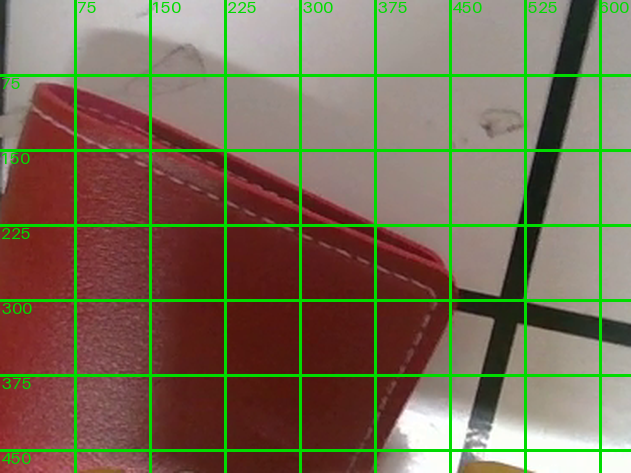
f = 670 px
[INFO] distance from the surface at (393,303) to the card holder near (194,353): 31 mm.
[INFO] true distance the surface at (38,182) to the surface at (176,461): 49 mm.
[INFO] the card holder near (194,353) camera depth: 101 mm.
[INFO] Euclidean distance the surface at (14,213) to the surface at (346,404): 61 mm.
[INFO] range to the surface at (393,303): 99 mm.
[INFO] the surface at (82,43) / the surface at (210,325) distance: 58 mm.
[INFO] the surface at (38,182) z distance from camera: 101 mm.
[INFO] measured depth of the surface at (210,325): 100 mm.
